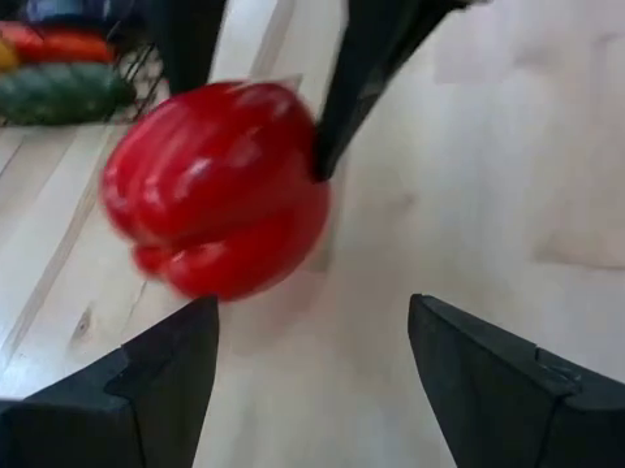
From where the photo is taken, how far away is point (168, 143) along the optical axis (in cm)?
13.0

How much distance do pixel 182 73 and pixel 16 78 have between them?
0.243m

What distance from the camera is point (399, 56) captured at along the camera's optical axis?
0.460 ft

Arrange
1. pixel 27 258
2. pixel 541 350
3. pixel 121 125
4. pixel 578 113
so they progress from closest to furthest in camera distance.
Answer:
pixel 541 350 → pixel 578 113 → pixel 27 258 → pixel 121 125

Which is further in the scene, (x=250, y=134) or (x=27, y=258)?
(x=27, y=258)

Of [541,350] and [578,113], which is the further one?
[578,113]

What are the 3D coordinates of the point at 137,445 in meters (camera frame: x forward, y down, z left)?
(0.058, 0.031, 0.025)

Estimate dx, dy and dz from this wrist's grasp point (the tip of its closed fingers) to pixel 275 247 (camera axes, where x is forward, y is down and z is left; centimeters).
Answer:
(3.5, -1.5, 1.4)

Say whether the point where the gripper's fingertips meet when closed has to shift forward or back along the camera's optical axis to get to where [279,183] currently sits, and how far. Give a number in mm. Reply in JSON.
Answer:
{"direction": "forward", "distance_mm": 31}

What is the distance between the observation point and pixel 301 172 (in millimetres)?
148

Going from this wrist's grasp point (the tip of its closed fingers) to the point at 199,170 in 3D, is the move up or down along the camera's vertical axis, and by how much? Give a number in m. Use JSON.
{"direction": "up", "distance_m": 0.039}

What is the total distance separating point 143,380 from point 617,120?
25.3 centimetres

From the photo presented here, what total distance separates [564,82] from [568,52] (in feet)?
0.087

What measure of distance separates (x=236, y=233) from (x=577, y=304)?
13.9 cm

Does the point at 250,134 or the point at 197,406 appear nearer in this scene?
the point at 197,406

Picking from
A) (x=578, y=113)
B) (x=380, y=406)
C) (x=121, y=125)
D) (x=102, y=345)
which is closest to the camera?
(x=380, y=406)

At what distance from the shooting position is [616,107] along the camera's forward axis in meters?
0.228

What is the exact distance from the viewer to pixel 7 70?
13.47 inches

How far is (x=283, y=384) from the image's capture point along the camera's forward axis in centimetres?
18.0

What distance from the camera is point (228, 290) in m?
0.140

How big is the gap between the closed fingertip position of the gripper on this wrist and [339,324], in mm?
83

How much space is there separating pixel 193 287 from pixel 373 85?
87 mm

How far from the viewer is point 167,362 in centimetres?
6.8

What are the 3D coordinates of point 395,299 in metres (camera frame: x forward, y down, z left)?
(0.192, 0.029, -0.036)

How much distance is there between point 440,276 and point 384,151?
3.28 inches

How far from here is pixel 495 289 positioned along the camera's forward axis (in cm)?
18.6

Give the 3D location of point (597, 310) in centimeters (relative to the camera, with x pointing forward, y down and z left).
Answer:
(17.4, 3.0, -11.1)
